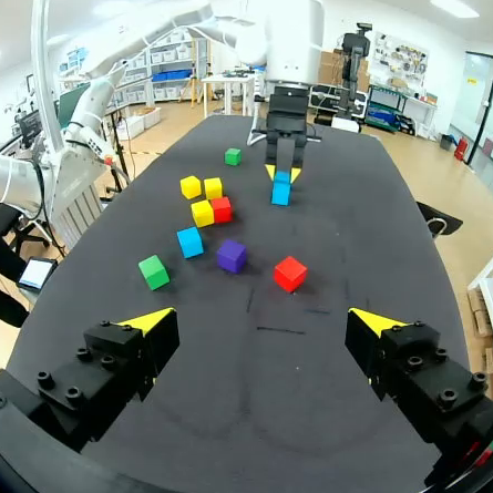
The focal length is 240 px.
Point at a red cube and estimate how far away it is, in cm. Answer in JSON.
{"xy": [289, 274], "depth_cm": 29.0}
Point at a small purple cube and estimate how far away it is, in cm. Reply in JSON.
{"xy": [233, 254], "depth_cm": 30.4}
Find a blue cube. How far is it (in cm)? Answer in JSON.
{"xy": [191, 240], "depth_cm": 31.8}
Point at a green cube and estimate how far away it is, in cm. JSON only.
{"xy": [151, 266], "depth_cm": 27.5}
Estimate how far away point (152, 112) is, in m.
2.895
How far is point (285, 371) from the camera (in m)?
0.221
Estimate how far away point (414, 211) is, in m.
0.453
